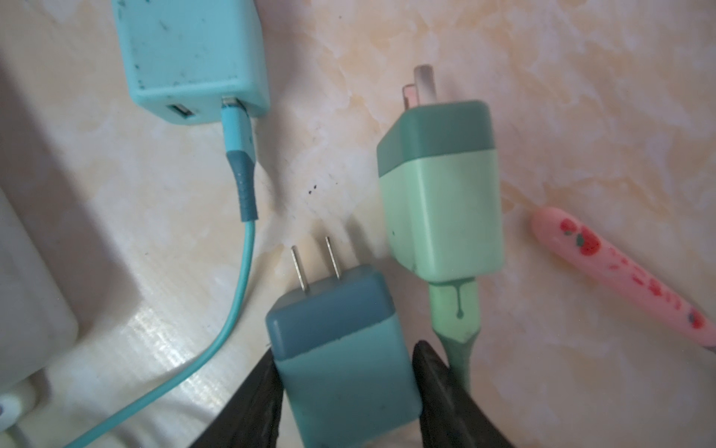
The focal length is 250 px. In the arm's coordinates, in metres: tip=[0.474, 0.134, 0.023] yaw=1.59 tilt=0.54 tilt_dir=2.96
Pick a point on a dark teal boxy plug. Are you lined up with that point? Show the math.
Dark teal boxy plug: pixel (340, 349)
Going straight down, the gripper lands at: (350, 358)
Error right in the picture ≈ -0.005 m
Error up in the picture ≈ 0.010 m
Picture right, in the arm's axes = (cos(yaw), sin(yaw)) = (cos(1.59), sin(1.59)) = (-0.019, 1.000)
Picture up, in the arm's axes = (-sin(yaw), cos(yaw)) = (-1.000, -0.019)
Move = error right × picture right + error up × picture up = -0.005 × (-0.019, 1.000) + 0.010 × (-1.000, -0.019) = (-0.010, -0.005) m
Target = tip + move = (0.474, 0.134) + (-0.010, -0.005) = (0.464, 0.129) m
Length of the move = √((-0.010)² + (-0.005)²) = 0.011 m
Lined up (within 0.02 m)? 0.011 < 0.02, so yes
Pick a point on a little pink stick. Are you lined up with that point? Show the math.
Little pink stick: pixel (620, 271)
Going straight down, the gripper lands at: (350, 358)
Error right in the picture ≈ 0.109 m
Error up in the picture ≈ 0.031 m
Picture right, in the arm's axes = (cos(yaw), sin(yaw)) = (cos(1.59), sin(1.59)) = (-0.019, 1.000)
Picture up, in the arm's axes = (-sin(yaw), cos(yaw)) = (-1.000, -0.019)
Move = error right × picture right + error up × picture up = 0.109 × (-0.019, 1.000) + 0.031 × (-1.000, -0.019) = (-0.033, 0.108) m
Target = tip + move = (0.474, 0.134) + (-0.033, 0.108) = (0.441, 0.242) m
Length of the move = √((-0.033)² + 0.108²) = 0.113 m
Lined up (within 0.02 m)? 0.113 ≥ 0.02, so no
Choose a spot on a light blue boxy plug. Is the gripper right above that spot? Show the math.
Light blue boxy plug: pixel (194, 58)
Going straight down, the gripper lands at: (350, 358)
Error right in the picture ≈ -0.051 m
Error up in the picture ≈ 0.093 m
Picture right, in the arm's axes = (cos(yaw), sin(yaw)) = (cos(1.59), sin(1.59)) = (-0.019, 1.000)
Picture up, in the arm's axes = (-sin(yaw), cos(yaw)) = (-1.000, -0.019)
Move = error right × picture right + error up × picture up = -0.051 × (-0.019, 1.000) + 0.093 × (-1.000, -0.019) = (-0.092, -0.053) m
Target = tip + move = (0.474, 0.134) + (-0.092, -0.053) = (0.382, 0.081) m
Length of the move = √((-0.092)² + (-0.053)²) = 0.106 m
Lined up (within 0.02 m)? 0.106 ≥ 0.02, so no
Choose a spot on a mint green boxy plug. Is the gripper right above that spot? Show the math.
Mint green boxy plug: pixel (441, 209)
Going straight down, the gripper lands at: (350, 358)
Error right in the picture ≈ 0.020 m
Error up in the picture ≈ 0.051 m
Picture right, in the arm's axes = (cos(yaw), sin(yaw)) = (cos(1.59), sin(1.59)) = (-0.019, 1.000)
Picture up, in the arm's axes = (-sin(yaw), cos(yaw)) = (-1.000, -0.019)
Move = error right × picture right + error up × picture up = 0.020 × (-0.019, 1.000) + 0.051 × (-1.000, -0.019) = (-0.051, 0.019) m
Target = tip + move = (0.474, 0.134) + (-0.051, 0.019) = (0.423, 0.153) m
Length of the move = √((-0.051)² + 0.019²) = 0.054 m
Lined up (within 0.02 m)? 0.054 ≥ 0.02, so no
